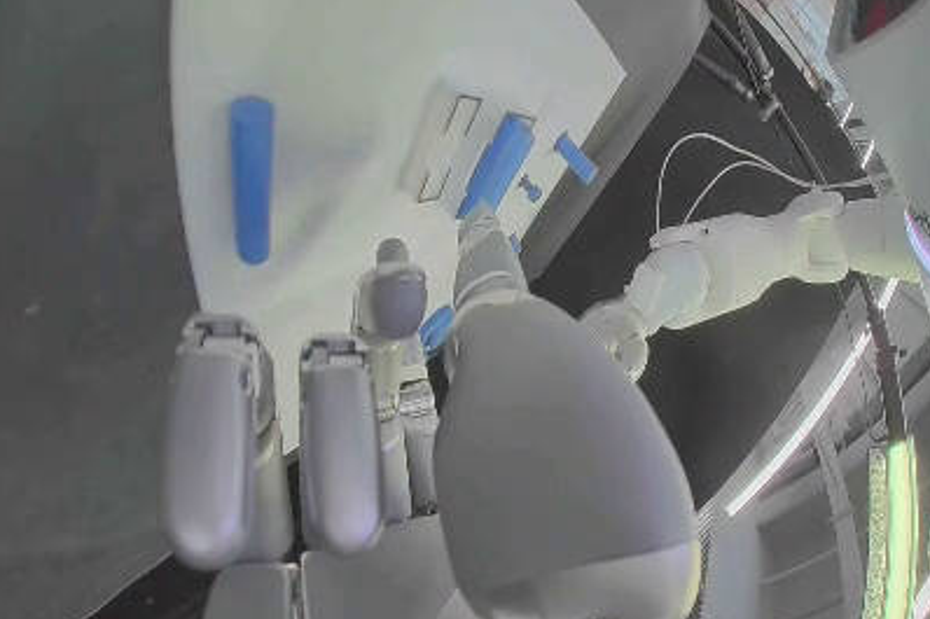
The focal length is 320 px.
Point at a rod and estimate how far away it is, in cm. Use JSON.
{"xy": [253, 176], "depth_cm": 8.3}
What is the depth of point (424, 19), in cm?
10.3
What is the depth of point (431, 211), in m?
0.212
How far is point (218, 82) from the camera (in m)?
0.067
